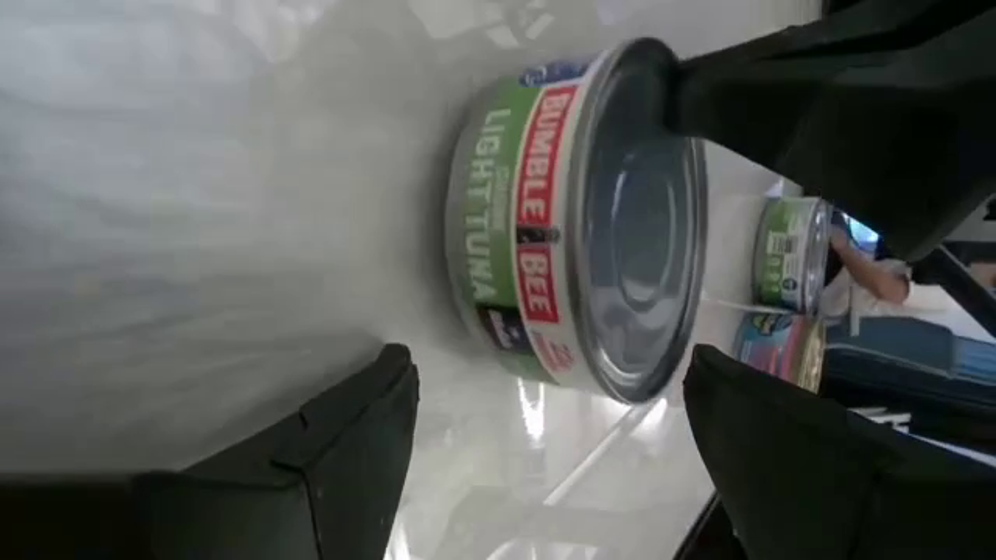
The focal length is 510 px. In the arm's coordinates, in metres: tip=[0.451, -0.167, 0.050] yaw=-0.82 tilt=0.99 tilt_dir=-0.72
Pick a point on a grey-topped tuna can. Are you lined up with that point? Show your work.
Grey-topped tuna can: pixel (584, 218)
Going straight down, the gripper lands at: (549, 372)
Offset right in the picture ≈ -0.003 m
Offset up in the picture ≈ 0.034 m
Picture right, in the arm's axes = (cos(yaw), sin(yaw)) = (cos(-0.82), sin(-0.82)) = (0.682, -0.731)
Picture up, in the arm's axes = (-sin(yaw), cos(yaw)) = (0.731, 0.682)
Move = offset right × picture right + offset up × picture up = -0.003 × (0.682, -0.731) + 0.034 × (0.731, 0.682) = (0.023, 0.025) m
New position = tip + move = (0.451, -0.167) + (0.023, 0.025) = (0.474, -0.142) m
Length of the move = √(0.023² + 0.025²) = 0.034 m
Lined up (within 0.02 m)? 0.034 ≥ 0.02, so no
